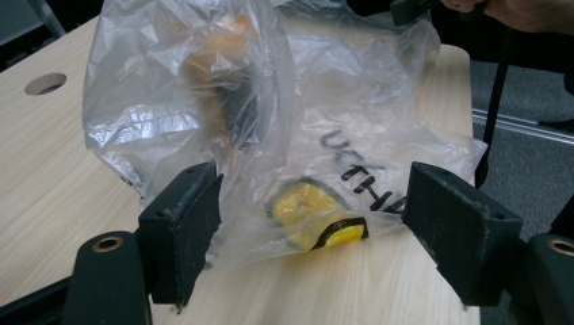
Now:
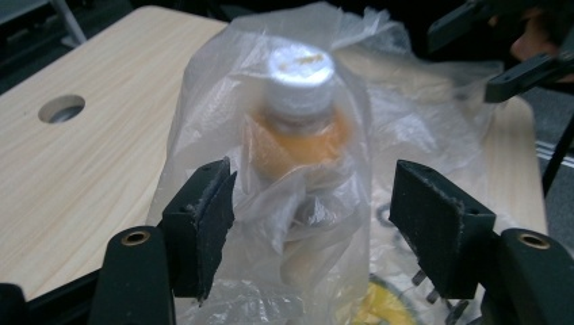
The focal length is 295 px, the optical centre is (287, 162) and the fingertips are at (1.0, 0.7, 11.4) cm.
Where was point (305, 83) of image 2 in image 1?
out of view
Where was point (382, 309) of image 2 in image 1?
[314, 201]
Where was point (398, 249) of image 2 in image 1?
[334, 159]
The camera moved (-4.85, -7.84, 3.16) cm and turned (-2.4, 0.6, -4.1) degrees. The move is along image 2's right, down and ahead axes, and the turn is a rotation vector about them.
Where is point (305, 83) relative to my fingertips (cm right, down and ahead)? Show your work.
Same point in image 1: out of view, so can't triangulate
Depth by eye ≈ 11.6 cm
Right of the camera = (x − centre x) × depth / focal length = (305 − 287) × 11.6 / 295 = 0.7 cm
Down from the camera = (y − centre y) × depth / focal length = (83 − 162) × 11.6 / 295 = -3.1 cm
From the fingertips = (right, down, depth) − fingertips = (0.7, -3.1, 11.6) − (1.0, 0.7, 11.4) = (-0.3, -3.8, 0.2) cm
Between the fingers? no
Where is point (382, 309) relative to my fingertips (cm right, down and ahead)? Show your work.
Same point in image 1: (314, 201)
Lens distortion: small
Without the rotation = (314, 201) rotated by (2.4, -0.6, 4.1) degrees = (308, 190)
Shift in y = 190 − 309 = -119 px
Pixels from centre = 190 − 162 = 28 px
Depth = (focal length × move down − pixels from centre × move ahead) / shift = (295 × (-7.84) − 28 × 3.16) / (-119) = (-2312.8 − 88.48) / (-119) = -2401.28 / (-119) = 20.2 cm
Right of the camera = (x − centre x) × depth / focal length = (382 − 287) × 20.2 / 295 = 6.5 cm
Down from the camera = (y − centre y) × depth / focal length = (309 − 162) × 20.2 / 295 = 10.1 cm
From the fingertips = (right, down, depth) − fingertips = (6.5, 10.1, 20.2) − (1.0, 0.7, 11.4) = (5.5, 9.4, 8.8) cm
Between the fingers? no
